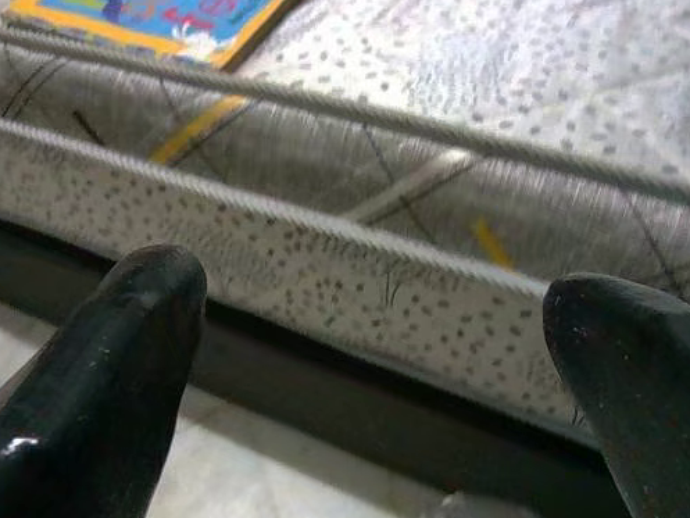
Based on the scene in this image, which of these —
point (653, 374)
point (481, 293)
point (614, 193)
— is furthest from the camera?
point (481, 293)

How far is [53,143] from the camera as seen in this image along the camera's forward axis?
424mm

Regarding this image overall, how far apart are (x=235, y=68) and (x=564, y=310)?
0.315 metres

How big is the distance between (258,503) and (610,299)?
1.868ft

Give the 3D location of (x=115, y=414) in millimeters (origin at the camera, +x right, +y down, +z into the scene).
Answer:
(-26, 18, 64)

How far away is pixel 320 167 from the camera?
1.120 feet

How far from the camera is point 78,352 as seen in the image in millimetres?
63

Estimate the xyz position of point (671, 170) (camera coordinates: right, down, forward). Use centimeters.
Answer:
(16.1, -4.4, 27.7)

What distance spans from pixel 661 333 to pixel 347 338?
37.8cm

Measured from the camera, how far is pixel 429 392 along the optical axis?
44.8 cm

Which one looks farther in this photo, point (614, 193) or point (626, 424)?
point (614, 193)

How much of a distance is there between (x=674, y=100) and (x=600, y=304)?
29.0 cm

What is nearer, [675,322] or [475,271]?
[675,322]

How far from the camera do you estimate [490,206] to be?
0.305 m

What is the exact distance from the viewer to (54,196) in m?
0.483

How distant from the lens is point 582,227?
289mm

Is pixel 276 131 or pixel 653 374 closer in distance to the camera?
pixel 653 374

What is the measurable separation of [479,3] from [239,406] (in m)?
0.481

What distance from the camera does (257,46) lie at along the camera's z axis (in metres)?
0.369

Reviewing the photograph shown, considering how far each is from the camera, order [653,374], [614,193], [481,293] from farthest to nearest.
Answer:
1. [481,293]
2. [614,193]
3. [653,374]

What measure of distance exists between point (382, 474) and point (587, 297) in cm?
55.0

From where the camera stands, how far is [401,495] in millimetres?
578

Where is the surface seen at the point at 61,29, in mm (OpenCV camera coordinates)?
(-195, -158, 384)
